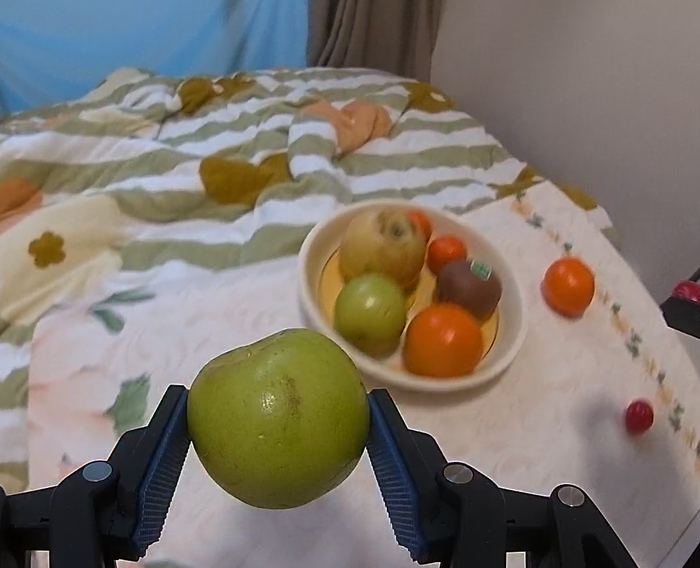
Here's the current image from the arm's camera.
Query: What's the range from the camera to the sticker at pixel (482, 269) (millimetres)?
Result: about 322 mm
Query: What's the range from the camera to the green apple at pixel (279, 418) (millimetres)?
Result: about 90 mm
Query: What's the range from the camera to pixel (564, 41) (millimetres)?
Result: about 809 mm
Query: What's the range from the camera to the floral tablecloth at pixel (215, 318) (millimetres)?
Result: about 311 mm
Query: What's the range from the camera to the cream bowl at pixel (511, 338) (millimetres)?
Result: about 311 mm
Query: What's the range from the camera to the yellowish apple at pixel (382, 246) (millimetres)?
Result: about 307 mm
